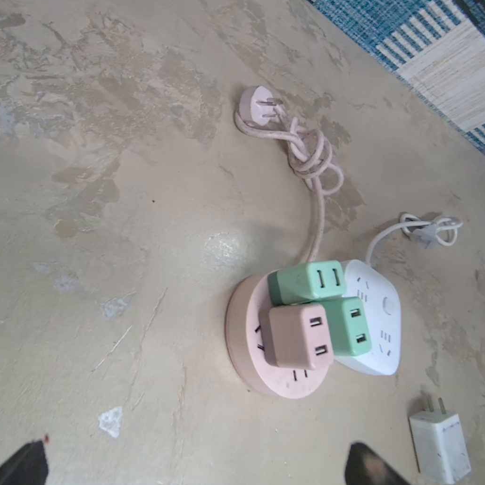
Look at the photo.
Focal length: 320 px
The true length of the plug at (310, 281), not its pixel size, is 2.3 inches.
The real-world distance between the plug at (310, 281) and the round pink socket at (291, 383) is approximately 3.4 inches.
